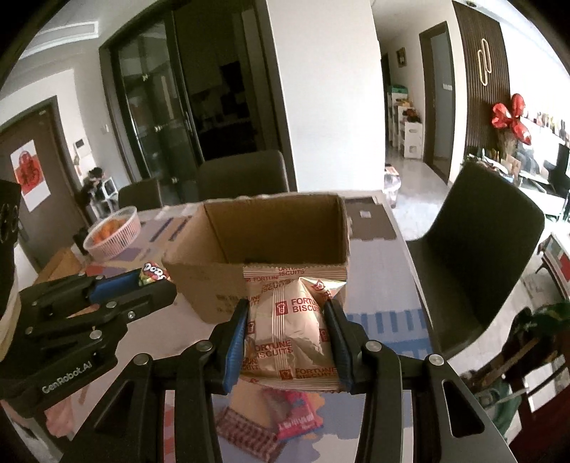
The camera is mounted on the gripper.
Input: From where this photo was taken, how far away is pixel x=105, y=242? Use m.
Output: 0.515 metres
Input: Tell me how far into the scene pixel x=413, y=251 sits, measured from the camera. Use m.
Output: 0.699 metres
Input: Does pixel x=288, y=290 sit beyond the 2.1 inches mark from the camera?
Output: yes
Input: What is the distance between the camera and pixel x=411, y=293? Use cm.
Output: 32.5 centimetres
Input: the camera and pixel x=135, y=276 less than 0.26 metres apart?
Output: yes
